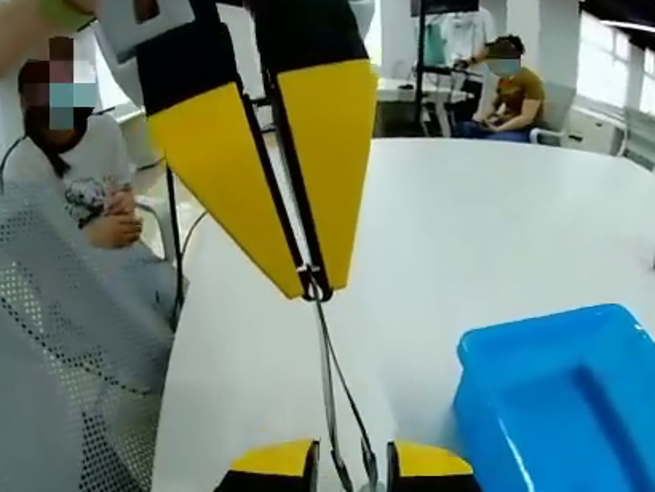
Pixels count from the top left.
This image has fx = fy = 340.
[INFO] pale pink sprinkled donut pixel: no pale pink sprinkled donut in view
[INFO] the surface at <99, 313> camera depth: 18 centimetres
